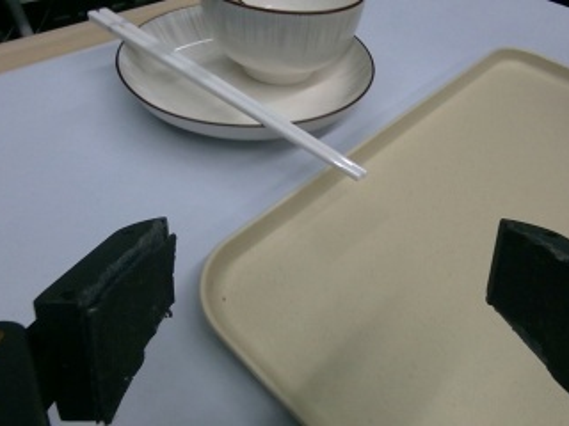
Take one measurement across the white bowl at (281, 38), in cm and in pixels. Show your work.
Real size ≈ 9.0 cm
Opposite edges: (219, 42), (351, 42)
Apparent size = 351 − 219 = 132 px
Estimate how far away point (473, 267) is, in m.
0.208
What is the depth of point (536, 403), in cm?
16.3
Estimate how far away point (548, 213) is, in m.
0.239
